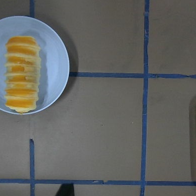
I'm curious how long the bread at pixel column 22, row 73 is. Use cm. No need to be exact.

I'd guess 15 cm.

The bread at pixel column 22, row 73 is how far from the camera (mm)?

Maybe 449 mm.

